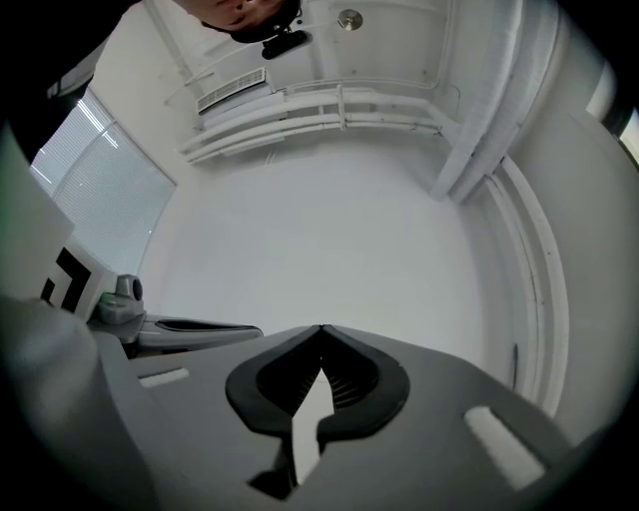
how far away is the spot at pixel (240, 155) from the spot at pixel (320, 164)
(a) 1.30 metres
(b) 2.85 metres
(a) 1.30 metres
how far away is the spot at pixel (320, 183) from the spot at pixel (247, 288)
(a) 1.06 metres
(b) 0.49 metres
(c) 0.23 metres
(d) 0.10 metres
(a) 1.06 metres
how far away is the spot at pixel (202, 140) from the spot at pixel (332, 129)
(a) 1.62 metres
(b) 0.33 metres
(c) 0.56 metres
(d) 0.95 metres
(a) 1.62 metres
Along the viewing direction, how far away is the spot at pixel (266, 211)?
(a) 0.51 metres
(b) 0.80 metres
(c) 1.24 metres
(d) 0.33 metres
(c) 1.24 metres
